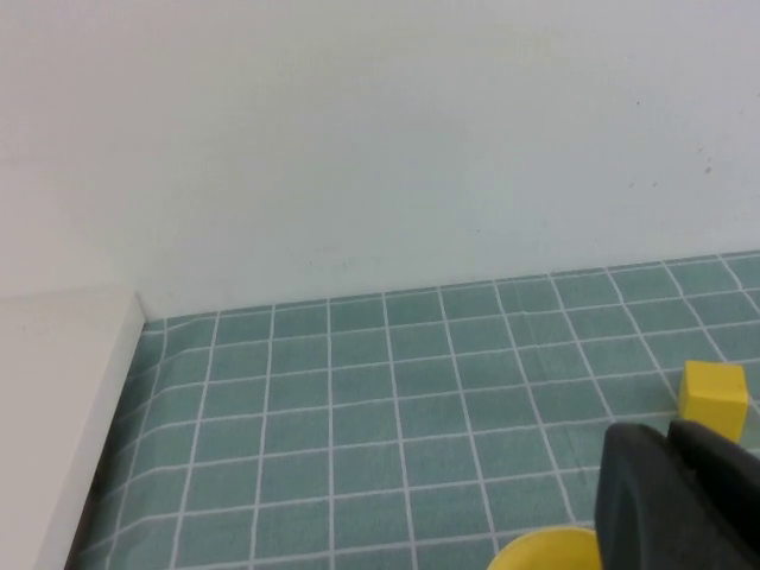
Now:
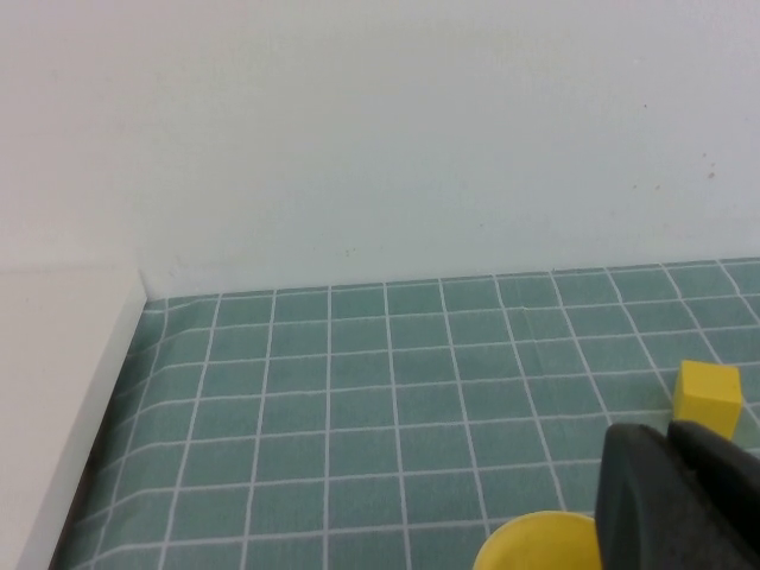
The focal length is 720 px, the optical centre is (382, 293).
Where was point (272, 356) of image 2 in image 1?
[272, 373]
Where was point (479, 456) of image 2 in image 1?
[484, 467]
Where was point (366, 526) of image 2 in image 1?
[372, 545]
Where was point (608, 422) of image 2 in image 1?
[610, 424]
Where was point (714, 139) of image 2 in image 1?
[709, 134]
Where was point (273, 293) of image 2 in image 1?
[272, 309]
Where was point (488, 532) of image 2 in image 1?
[496, 547]
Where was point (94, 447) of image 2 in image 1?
[97, 473]
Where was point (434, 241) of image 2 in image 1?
[430, 249]
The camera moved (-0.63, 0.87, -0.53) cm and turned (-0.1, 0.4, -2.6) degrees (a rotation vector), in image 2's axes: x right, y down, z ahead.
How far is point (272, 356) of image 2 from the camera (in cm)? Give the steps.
In image 1: (272, 373)
Lens distortion: small
With the camera's turn undone = (272, 373) rotated by (0.1, -0.4, 2.6) degrees = (263, 367)
Disparity in y = 367 − 356 = 11 px
Pixels from centre = 367 − 293 = 74 px
Depth = (focal length × move down − pixels from centre × move ahead) ÷ disparity = (720 × 0.87 − 74 × (-0.53)) ÷ 11 = (626.4 − (-39.22)) ÷ 11 = 665.62 ÷ 11 = 60.5 cm
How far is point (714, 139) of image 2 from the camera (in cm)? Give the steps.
In image 1: (709, 134)
Lens distortion: small
With the camera's turn undone = (709, 134) rotated by (0.1, -0.4, 2.6) degrees = (710, 148)
Disparity in y = 148 − 139 = 9 px, too small to triangulate
Depth ≈ 61.1 cm
